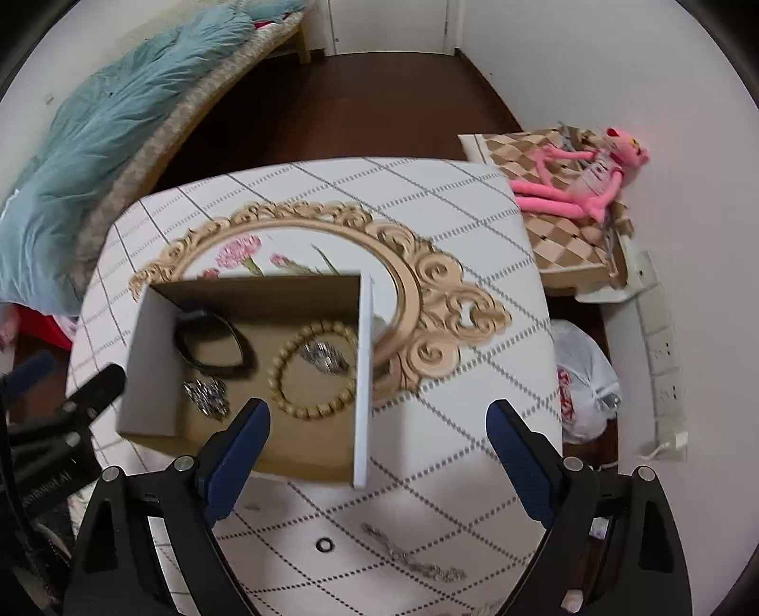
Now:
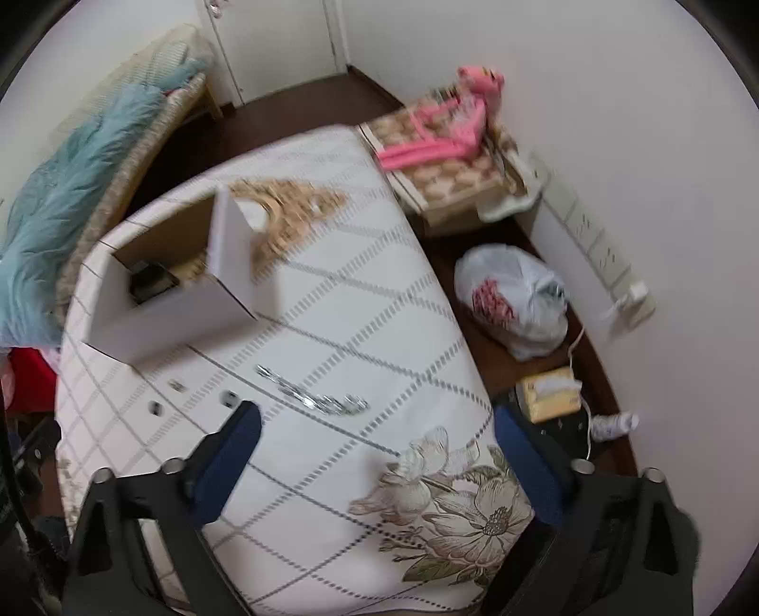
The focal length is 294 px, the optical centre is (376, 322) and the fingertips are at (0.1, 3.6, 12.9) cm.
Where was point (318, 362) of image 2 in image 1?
[434, 535]
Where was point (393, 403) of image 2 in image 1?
[487, 576]
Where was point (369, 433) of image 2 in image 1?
[458, 594]
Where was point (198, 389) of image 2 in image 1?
[284, 522]
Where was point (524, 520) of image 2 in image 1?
out of view
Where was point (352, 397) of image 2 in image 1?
[455, 569]
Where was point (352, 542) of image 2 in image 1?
out of view
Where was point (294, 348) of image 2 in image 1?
[413, 516]
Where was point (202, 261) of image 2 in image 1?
[295, 346]
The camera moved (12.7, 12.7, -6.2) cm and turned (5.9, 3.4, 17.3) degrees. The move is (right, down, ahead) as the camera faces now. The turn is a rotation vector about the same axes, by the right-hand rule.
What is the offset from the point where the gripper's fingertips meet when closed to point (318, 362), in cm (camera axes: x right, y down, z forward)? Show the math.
Same point in image 1: (434, 535)
Lens distortion: too large to triangulate
Depth by eye ≈ 22.4 cm
Right of the camera ≈ -4.5 cm
Down from the camera ≈ 3.2 cm
Offset = (right, down, depth) - fingertips = (-4.5, 3.2, 22.4) - (0.1, 3.6, 12.9) = (-4.6, -0.4, 9.5) cm
Would the fingertips close on that exact spot? no
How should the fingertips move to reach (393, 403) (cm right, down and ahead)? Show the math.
Same point in image 1: (487, 576)
Lens distortion: too large to triangulate
Depth by eye ≈ 20.4 cm
Right of the camera ≈ 1.2 cm
Down from the camera ≈ 5.8 cm
Offset = (right, down, depth) - fingertips = (1.2, 5.8, 20.4) - (0.1, 3.6, 12.9) = (1.1, 2.2, 7.5) cm
Would the fingertips close on that exact spot? no
